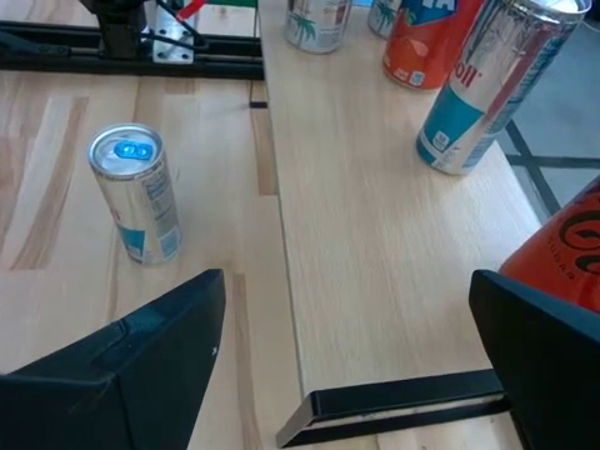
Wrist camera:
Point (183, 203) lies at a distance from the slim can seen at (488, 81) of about 318mm.
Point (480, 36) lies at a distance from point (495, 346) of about 212mm.
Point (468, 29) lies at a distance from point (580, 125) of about 2213mm.
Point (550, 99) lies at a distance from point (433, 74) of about 2252mm.
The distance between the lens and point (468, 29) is 315mm.
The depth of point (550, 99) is 2135mm.
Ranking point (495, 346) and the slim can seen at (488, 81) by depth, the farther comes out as the slim can seen at (488, 81).
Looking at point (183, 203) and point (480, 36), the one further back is point (183, 203).
